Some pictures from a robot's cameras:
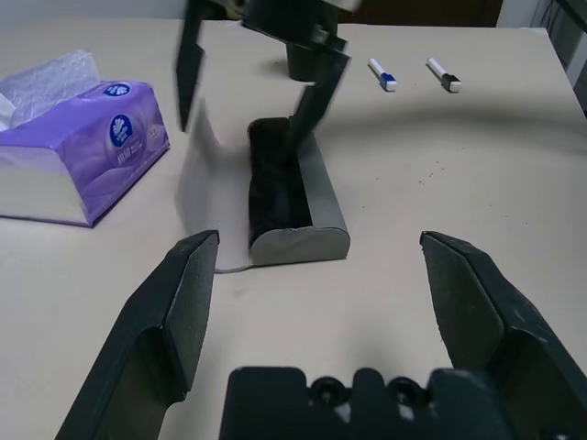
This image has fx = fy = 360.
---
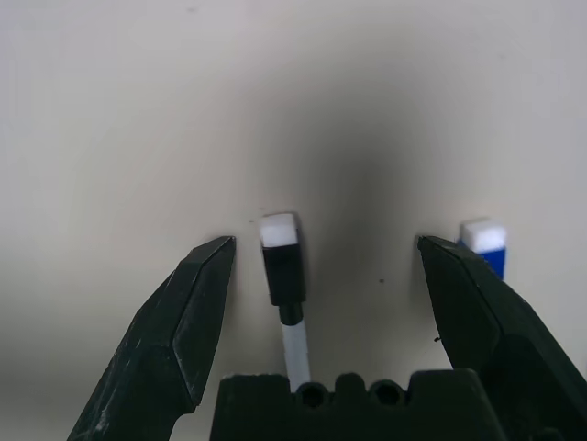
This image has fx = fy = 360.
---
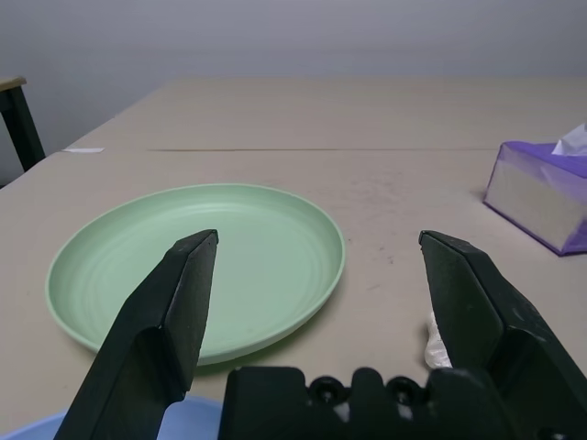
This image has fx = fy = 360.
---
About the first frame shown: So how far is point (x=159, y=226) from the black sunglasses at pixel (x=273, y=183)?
8.7 centimetres.
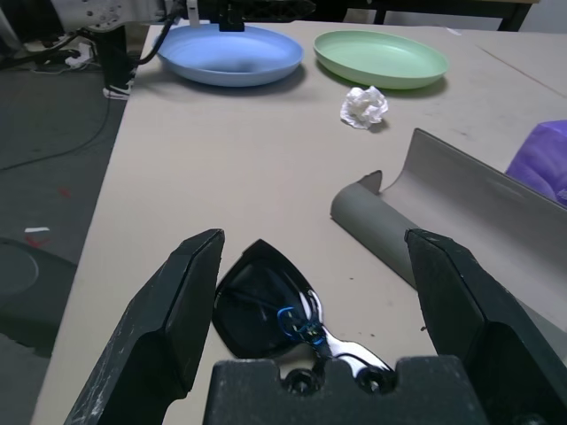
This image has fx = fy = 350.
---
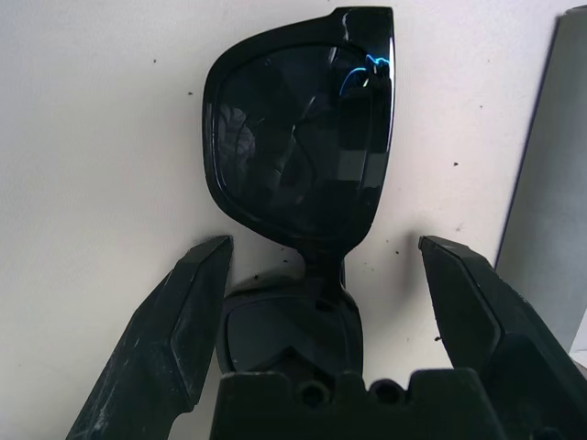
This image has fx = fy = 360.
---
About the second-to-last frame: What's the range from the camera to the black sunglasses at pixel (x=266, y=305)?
18.2 centimetres.
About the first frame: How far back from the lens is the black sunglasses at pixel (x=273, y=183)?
23.9 centimetres.
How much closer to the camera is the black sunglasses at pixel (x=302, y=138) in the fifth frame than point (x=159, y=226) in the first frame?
14.7 centimetres.
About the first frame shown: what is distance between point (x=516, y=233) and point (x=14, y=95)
34.3 centimetres.
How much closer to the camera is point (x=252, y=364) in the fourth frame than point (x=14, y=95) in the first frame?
17.9 centimetres.
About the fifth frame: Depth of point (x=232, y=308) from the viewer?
13.1 centimetres.
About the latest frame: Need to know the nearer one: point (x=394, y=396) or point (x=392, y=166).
Point (x=394, y=396).
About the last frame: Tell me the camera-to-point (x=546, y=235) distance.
12.9 centimetres.
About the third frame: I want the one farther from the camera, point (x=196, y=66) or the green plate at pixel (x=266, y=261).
Point (x=196, y=66).
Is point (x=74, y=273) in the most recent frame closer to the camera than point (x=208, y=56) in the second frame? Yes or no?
No.
